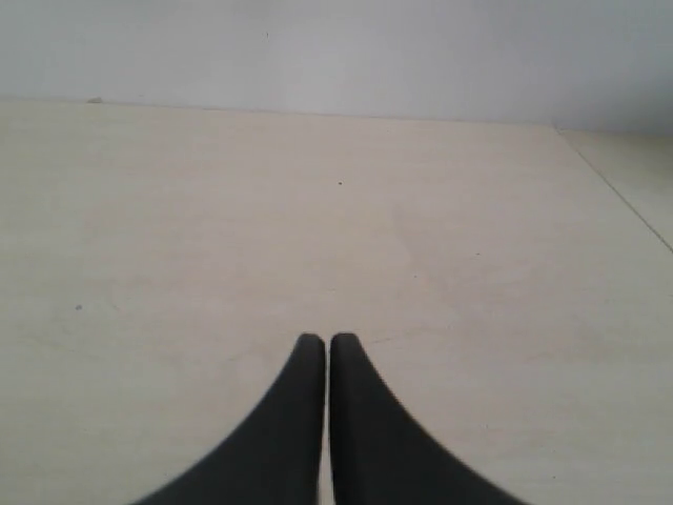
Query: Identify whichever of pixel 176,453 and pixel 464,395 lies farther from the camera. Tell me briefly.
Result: Comparing pixel 176,453 with pixel 464,395, the object at greater depth is pixel 464,395.
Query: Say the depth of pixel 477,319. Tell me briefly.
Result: Pixel 477,319 sits 14.2 in from the camera.
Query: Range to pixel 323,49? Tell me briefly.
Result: Pixel 323,49 sits 23.3 in from the camera.
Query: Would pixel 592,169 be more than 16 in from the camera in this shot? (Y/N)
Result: Y
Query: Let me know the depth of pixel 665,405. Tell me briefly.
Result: Pixel 665,405 lies at roughly 12.4 in from the camera.
